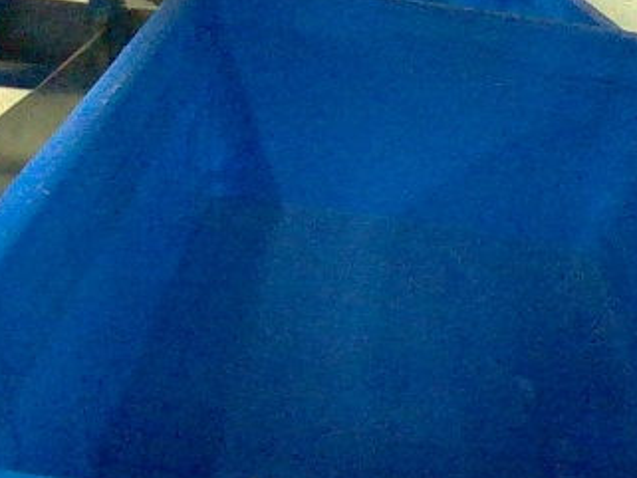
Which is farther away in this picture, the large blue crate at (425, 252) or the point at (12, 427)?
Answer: the large blue crate at (425, 252)
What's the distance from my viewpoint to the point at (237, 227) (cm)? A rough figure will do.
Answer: 59 cm
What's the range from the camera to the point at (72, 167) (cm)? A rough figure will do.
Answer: 31 cm
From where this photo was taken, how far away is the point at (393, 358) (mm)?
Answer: 492 mm
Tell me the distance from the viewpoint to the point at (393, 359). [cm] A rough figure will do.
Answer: 49 cm
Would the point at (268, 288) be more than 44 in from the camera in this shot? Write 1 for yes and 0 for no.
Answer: 0
